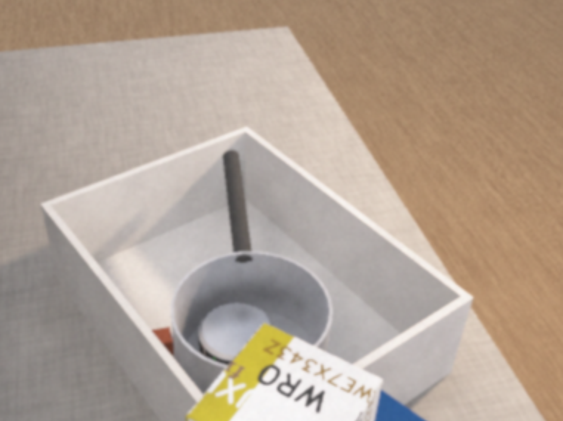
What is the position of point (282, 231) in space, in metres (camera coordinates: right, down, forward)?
(0.002, 0.029, 0.988)

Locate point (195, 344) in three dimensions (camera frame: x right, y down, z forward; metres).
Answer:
(-0.099, 0.155, 0.819)

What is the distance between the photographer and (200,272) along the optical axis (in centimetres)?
79.4

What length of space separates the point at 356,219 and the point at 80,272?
32.4cm

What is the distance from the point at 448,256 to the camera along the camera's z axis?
2297 mm

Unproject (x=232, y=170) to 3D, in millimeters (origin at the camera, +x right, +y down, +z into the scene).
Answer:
(-62, -51, 894)

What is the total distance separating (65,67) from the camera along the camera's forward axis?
134.4 cm

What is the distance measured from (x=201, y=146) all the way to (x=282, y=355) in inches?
23.40

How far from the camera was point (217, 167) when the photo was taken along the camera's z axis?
3.194 feet

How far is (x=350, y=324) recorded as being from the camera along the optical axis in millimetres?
860

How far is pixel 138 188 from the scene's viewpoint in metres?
0.901

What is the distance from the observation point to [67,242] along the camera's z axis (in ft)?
2.606

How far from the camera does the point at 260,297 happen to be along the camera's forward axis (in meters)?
0.852

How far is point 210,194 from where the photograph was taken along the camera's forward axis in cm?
99.2
